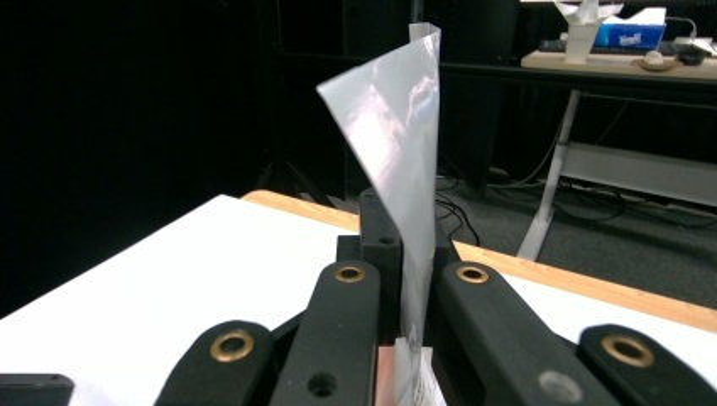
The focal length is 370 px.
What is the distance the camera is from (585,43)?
95.5 cm

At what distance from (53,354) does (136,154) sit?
0.799 meters

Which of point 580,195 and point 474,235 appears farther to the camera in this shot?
point 580,195

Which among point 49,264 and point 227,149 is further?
point 227,149

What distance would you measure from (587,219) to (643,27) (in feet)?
2.854

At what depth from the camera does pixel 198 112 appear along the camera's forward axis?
116.8cm

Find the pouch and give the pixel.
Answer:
[398, 159]

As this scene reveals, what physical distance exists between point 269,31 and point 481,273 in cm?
139.4

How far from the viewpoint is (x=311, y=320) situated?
2.36 inches

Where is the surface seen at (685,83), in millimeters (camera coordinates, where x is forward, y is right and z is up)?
(762, 684, 248)

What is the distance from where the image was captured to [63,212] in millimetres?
893

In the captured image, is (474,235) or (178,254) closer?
(178,254)

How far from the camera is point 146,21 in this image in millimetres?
971

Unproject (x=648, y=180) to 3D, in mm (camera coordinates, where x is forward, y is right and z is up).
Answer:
(1350, 1076, 83)

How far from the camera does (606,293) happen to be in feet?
1.325

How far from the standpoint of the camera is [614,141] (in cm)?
153.2

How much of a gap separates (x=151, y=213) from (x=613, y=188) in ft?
6.467

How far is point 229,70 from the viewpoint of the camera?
1.235m
